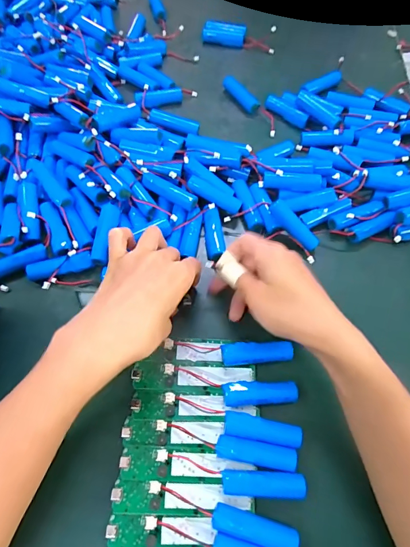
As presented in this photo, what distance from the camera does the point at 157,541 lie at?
28.4 centimetres

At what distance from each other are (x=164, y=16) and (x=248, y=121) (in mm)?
265

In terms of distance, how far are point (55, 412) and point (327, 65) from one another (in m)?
0.607

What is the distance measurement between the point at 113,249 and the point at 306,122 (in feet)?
1.114

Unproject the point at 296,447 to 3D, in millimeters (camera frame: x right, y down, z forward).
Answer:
(77, 148, 307)

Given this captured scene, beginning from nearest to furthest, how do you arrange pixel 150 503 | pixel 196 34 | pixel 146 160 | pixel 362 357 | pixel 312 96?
pixel 362 357 < pixel 150 503 < pixel 146 160 < pixel 312 96 < pixel 196 34

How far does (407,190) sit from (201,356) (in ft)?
0.991

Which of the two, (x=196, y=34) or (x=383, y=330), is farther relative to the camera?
(x=196, y=34)

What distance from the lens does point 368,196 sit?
17.37 inches

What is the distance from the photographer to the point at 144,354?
27.7 cm

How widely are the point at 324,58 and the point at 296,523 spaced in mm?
623

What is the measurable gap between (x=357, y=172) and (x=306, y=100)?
0.145m

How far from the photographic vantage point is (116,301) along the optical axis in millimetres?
279

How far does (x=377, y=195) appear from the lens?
0.429 metres

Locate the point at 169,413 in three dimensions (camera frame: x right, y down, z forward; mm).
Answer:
(-32, 127, 328)

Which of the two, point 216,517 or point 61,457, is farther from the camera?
point 61,457

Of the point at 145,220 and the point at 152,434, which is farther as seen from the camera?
the point at 145,220

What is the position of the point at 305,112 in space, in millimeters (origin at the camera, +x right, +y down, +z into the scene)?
(139, -221, 496)

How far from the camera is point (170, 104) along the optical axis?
0.517 metres

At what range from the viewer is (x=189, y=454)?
1.024ft

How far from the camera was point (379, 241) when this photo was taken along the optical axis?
0.420 metres

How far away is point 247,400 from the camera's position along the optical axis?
32.2 centimetres

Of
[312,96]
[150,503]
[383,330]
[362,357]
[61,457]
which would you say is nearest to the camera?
[362,357]
